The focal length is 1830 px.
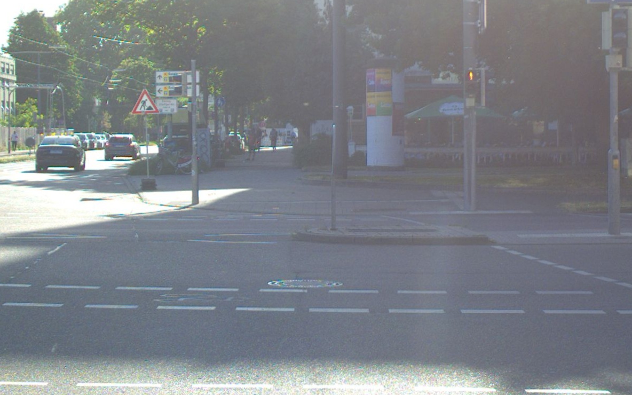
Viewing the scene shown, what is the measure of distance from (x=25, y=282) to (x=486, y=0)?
23385mm

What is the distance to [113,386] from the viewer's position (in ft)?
37.7

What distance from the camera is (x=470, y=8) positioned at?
45.6 m

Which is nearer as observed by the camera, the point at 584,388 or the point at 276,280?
the point at 584,388

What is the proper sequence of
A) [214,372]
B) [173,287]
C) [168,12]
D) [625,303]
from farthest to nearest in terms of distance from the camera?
1. [168,12]
2. [173,287]
3. [625,303]
4. [214,372]

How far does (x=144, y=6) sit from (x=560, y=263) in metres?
58.7

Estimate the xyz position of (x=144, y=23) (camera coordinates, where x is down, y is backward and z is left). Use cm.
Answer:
(-748, -7913, 742)

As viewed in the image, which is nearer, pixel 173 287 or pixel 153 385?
pixel 153 385

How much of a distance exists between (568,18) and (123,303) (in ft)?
97.3

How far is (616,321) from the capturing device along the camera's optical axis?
15861mm

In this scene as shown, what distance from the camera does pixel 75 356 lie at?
1300cm

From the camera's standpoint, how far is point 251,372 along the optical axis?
40.0ft

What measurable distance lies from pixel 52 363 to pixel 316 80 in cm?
6039

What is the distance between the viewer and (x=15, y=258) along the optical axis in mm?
21718

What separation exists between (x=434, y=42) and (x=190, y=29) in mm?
32156

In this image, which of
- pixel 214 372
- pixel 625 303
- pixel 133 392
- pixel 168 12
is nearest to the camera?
pixel 133 392

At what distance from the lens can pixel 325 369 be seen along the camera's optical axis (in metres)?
12.4

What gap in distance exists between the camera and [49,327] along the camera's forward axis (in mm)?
14870

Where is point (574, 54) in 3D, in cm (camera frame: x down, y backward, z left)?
(-370, -4761, -673)

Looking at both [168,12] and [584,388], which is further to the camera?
[168,12]

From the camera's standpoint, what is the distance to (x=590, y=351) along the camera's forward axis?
45.4 ft

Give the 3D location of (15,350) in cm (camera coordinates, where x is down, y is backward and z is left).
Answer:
(111, -1333, 219)

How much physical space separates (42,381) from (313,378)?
1.75m
